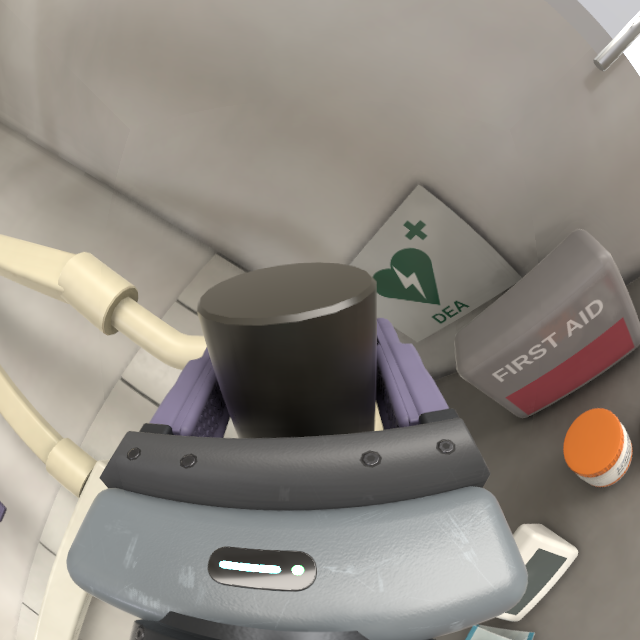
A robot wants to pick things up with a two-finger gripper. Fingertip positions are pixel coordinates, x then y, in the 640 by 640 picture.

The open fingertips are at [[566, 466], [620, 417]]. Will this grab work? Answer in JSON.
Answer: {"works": true}

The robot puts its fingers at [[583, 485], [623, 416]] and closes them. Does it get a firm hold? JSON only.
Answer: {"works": true}

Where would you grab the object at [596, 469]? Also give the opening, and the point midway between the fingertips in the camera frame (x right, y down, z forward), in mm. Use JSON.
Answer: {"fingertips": [[571, 476], [622, 417]], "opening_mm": 90, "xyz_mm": [316, 146, 182]}

